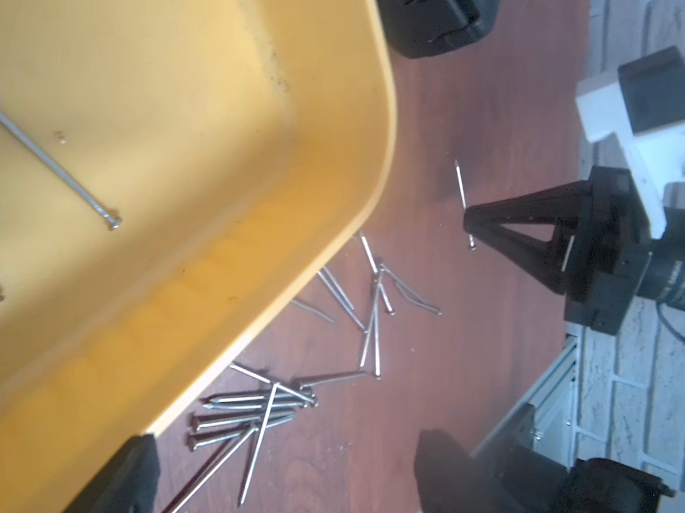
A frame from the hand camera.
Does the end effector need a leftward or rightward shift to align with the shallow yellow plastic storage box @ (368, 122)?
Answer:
right
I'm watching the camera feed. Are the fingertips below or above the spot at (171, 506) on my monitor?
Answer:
above
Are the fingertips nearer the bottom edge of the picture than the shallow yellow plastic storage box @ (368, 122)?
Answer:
yes
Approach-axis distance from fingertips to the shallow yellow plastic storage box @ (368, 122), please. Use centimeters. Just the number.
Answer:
12.0
